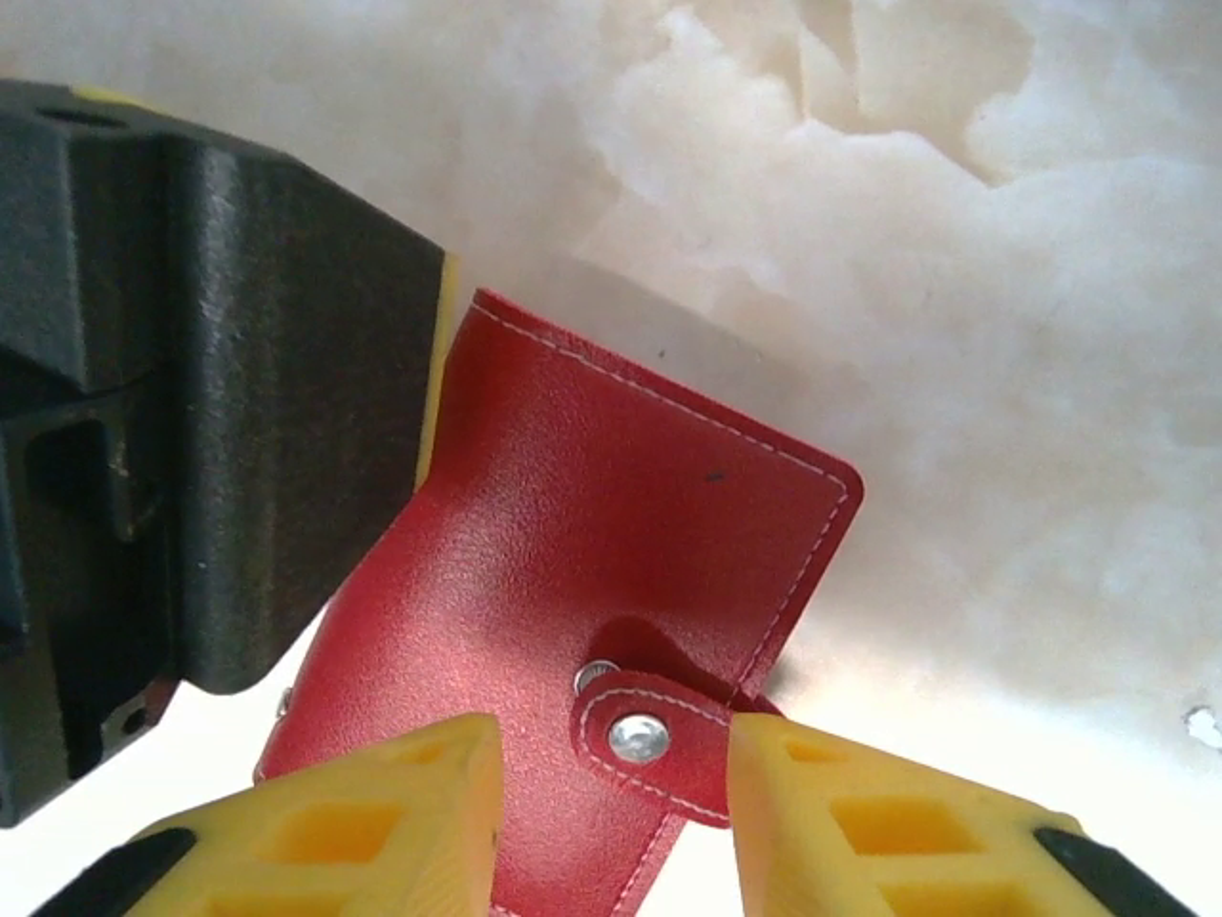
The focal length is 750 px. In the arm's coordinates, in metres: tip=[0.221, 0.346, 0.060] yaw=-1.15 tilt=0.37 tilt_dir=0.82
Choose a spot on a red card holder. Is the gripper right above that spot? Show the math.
Red card holder: pixel (600, 514)
Going straight down, the gripper lands at: (646, 646)
Offset right in the picture ≈ -0.007 m
Offset up in the picture ≈ 0.023 m
Picture right, in the arm's axes = (cos(yaw), sin(yaw)) = (cos(-1.15), sin(-1.15)) = (0.408, -0.913)
Picture up, in the arm's axes = (-sin(yaw), cos(yaw)) = (0.913, 0.408)
Move = offset right × picture right + offset up × picture up = -0.007 × (0.408, -0.913) + 0.023 × (0.913, 0.408) = (0.018, 0.016) m
Goal = tip + move = (0.221, 0.346) + (0.018, 0.016) = (0.239, 0.362) m
Length of the move = √(0.018² + 0.016²) = 0.024 m
Lined up (within 0.02 m)? 0.024 ≥ 0.02, so no
